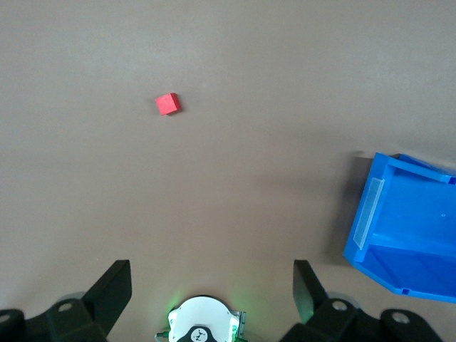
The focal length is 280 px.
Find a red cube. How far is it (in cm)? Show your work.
Pixel: (167, 104)
Opposite edges: (157, 108), (178, 101)
Size in pixels = sqrt((178 - 157)^2 + (108 - 101)^2) = 22 px
Actual size: about 4.4 cm
Distance from the camera = focal length * actual size / size in pixels = 280 * 4.4 / 22 = 56.0 cm
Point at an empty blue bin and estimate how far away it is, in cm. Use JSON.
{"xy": [420, 165], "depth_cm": 51.3}
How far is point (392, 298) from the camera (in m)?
0.692
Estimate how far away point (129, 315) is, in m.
0.754
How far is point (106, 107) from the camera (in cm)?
59.1
